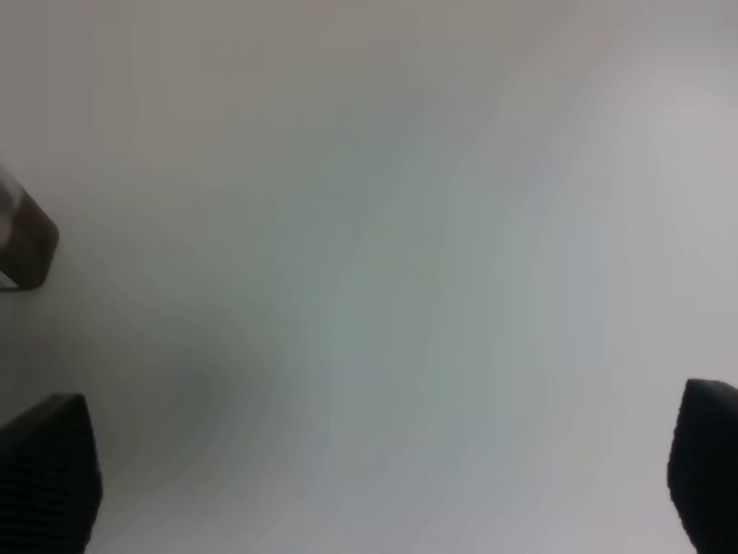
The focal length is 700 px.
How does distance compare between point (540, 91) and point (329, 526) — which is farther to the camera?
point (540, 91)

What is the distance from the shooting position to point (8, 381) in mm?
321

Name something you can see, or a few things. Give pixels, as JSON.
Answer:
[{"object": "bottle", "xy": [25, 248]}]

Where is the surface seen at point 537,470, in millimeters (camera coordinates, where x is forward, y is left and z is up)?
(326, -77, -89)

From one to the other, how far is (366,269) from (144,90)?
6.39 inches

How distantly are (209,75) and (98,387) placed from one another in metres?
0.186

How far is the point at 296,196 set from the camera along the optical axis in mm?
375

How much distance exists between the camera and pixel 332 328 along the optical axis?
13.59 inches

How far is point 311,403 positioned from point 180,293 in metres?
0.085

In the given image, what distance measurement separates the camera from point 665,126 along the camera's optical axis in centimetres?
41.8

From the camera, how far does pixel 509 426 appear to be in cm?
33.3

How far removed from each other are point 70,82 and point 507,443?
30.2 centimetres

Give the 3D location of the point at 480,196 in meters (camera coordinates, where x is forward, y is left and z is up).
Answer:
(0.385, -0.060, 0.045)

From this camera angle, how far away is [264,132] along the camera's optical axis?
0.390 m

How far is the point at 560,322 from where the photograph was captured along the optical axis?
35.8cm

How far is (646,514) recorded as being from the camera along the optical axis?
1.055 feet
